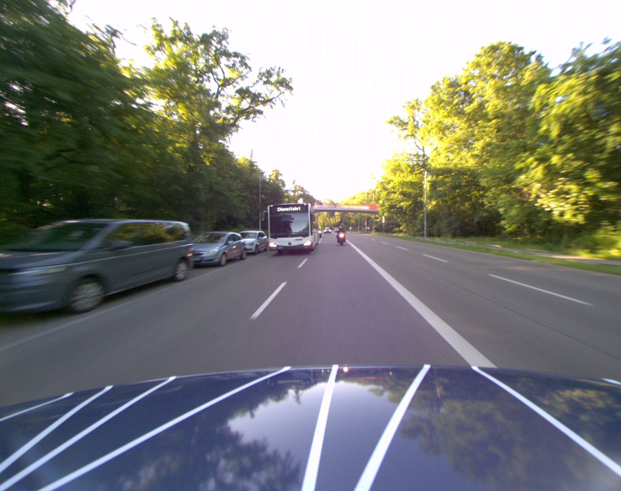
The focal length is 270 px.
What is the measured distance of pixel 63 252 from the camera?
19.8ft

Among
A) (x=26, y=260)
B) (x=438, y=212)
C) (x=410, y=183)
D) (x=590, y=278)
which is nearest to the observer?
(x=26, y=260)

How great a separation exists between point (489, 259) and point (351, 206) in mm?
54234

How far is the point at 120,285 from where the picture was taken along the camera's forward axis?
6.58 metres

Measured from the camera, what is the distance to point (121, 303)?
7094 mm

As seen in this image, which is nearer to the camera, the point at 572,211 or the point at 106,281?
the point at 106,281

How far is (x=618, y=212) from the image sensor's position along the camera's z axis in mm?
12459

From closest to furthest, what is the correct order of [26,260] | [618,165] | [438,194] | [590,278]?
[26,260], [590,278], [618,165], [438,194]

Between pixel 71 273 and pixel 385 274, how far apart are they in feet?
25.3

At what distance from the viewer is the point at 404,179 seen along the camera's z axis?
47110mm

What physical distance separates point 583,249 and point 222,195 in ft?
70.5

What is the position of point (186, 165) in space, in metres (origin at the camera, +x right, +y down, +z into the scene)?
(-7.04, -4.66, 16.20)

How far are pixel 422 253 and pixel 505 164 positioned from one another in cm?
911

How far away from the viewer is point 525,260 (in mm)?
10267

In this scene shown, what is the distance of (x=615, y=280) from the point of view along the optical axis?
6.57 metres

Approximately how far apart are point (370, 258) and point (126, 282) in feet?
32.8

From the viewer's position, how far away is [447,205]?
31.6 meters

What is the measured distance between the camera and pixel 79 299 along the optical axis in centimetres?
565

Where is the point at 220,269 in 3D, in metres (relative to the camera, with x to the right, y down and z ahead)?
(-3.67, 0.95, 11.80)

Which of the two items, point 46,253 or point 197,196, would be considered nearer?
point 46,253

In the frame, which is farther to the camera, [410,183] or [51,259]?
[410,183]

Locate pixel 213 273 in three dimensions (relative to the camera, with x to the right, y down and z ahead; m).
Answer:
(-3.72, 1.06, 11.13)

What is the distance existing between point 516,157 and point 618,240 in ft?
26.0
